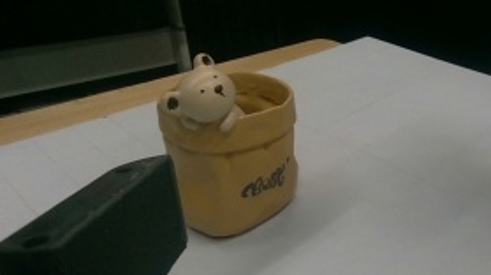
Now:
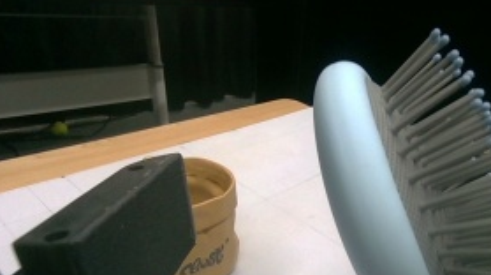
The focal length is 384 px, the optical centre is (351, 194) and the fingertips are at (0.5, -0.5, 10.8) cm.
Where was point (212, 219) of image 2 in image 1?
[273, 131]
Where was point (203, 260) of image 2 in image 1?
[265, 179]
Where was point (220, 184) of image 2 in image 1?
[275, 100]
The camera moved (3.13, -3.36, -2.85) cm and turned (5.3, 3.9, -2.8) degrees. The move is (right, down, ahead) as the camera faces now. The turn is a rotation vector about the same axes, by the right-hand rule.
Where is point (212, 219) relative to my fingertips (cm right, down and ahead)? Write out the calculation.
Match in image 1: (273, 131)
Lens distortion: small
With the camera's turn undone = (273, 131) rotated by (-5.3, -3.9, 2.8) degrees = (249, 162)
Disparity in y = 162 - 219 = -57 px
Pixels from centre = 162 - 194 = -32 px
Depth = (focal length * move down - pixels from centre * move ahead) / disparity = (384 * (-3.36) - (-32) * (-2.85)) / (-57) = (-1290.24 - 91.2) / (-57) = -1381.44 / (-57) = 24.2 cm
Right of the camera = (x - centre x) * depth / focal length = (212 - 351) * 24.2 / 384 = -8.8 cm
Down from the camera = (y - centre y) * depth / focal length = (219 - 194) * 24.2 / 384 = 1.6 cm
Offset = (right, down, depth) - fingertips = (-8.8, 1.6, 24.2) - (0.5, -0.5, 10.8) = (-9.3, 2.1, 13.4) cm
Is that point where the fingertips would close? no
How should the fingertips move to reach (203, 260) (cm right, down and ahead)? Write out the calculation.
Match in image 1: (265, 179)
Lens distortion: small
With the camera's turn undone = (265, 179) rotated by (-5.3, -3.9, 2.8) degrees = (237, 210)
Disparity in y = 210 - 260 = -50 px
Pixels from centre = 210 - 194 = 16 px
Depth = (focal length * move down - pixels from centre * move ahead) / disparity = (384 * (-3.36) - 16 * (-2.85)) / (-50) = (-1290.24 - (-45.6)) / (-50) = -1244.64 / (-50) = 24.9 cm
Right of the camera = (x - centre x) * depth / focal length = (203 - 351) * 24.9 / 384 = -9.6 cm
Down from the camera = (y - centre y) * depth / focal length = (260 - 194) * 24.9 / 384 = 4.3 cm
Offset = (right, down, depth) - fingertips = (-9.6, 4.3, 24.9) - (0.5, -0.5, 10.8) = (-10.1, 4.8, 14.1) cm
Is that point where the fingertips would close? no
